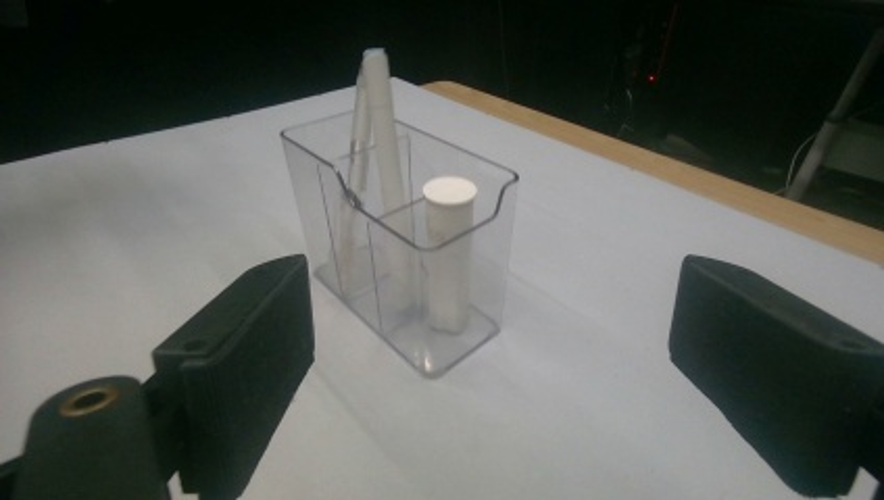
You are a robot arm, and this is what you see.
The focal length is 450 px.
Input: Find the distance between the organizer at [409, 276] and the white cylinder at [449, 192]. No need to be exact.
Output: I'd say 46 millimetres.
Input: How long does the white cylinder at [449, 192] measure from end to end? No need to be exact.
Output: I make the white cylinder at [449, 192] about 76 millimetres.
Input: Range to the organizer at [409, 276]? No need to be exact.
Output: About 207 millimetres from the camera.
